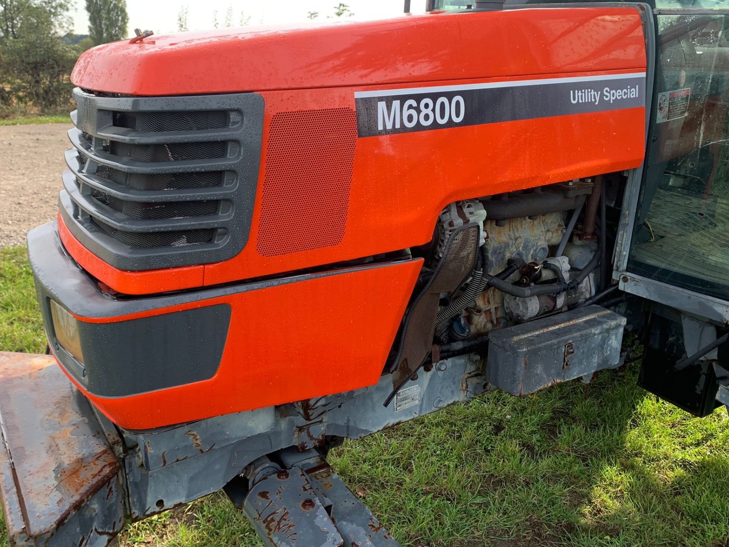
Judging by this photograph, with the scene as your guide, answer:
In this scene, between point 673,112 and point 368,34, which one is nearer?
point 368,34

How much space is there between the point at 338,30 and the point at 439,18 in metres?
0.35

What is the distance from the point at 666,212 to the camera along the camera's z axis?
101 inches

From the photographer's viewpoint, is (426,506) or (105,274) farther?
(426,506)

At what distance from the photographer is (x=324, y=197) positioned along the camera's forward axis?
64.8 inches

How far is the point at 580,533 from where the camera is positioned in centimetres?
269

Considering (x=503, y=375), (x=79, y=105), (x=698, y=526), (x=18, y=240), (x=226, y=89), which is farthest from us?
(x=18, y=240)

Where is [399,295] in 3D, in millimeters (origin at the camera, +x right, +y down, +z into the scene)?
(101, 62, 1862)

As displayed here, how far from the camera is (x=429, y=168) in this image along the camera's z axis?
1.80 metres

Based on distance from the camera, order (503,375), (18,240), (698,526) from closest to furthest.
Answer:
1. (503,375)
2. (698,526)
3. (18,240)

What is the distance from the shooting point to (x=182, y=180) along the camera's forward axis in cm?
153

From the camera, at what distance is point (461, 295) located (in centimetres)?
218

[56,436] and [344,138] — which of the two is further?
[56,436]

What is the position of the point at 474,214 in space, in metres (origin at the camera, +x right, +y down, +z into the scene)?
(0.34, -0.18, 2.00)

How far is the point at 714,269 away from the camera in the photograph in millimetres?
2520

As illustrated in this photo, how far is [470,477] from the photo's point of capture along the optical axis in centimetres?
299

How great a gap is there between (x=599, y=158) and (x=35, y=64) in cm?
1696

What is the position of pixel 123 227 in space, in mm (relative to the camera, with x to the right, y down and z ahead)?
(-583, -111, 1526)

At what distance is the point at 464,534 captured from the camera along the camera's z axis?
2676 millimetres

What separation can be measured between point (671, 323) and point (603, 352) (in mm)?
538

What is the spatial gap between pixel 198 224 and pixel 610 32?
1.58 meters

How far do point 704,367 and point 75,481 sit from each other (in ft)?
7.93

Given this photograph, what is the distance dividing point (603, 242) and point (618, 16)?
85 cm
